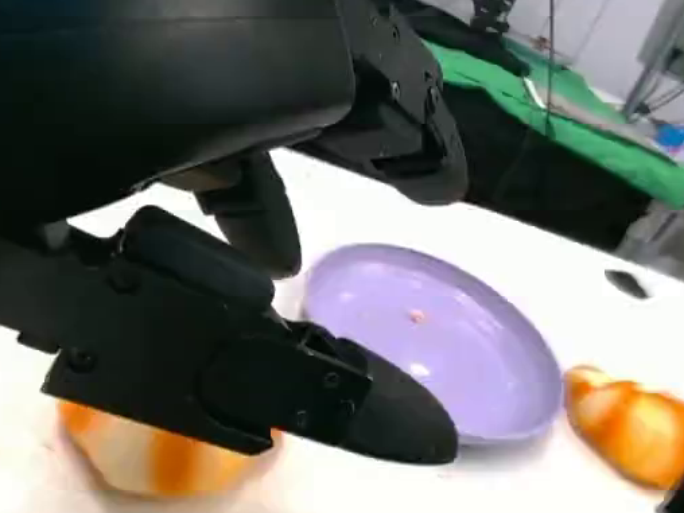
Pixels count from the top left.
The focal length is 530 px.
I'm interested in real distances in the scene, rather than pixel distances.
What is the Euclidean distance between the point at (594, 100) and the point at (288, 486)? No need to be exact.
Measured in 3D, the distance from the point at (594, 100) to the point at (288, 486) is 125 cm.
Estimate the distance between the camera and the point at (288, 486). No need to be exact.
The distance between the lens and the point at (288, 486) is 26 cm.
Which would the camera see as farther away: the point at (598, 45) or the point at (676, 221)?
Depth comparison of the point at (598, 45) and the point at (676, 221): the farther is the point at (598, 45).
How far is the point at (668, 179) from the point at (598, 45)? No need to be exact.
The direct distance between the point at (668, 179) and the point at (598, 45) works out to 140 cm.
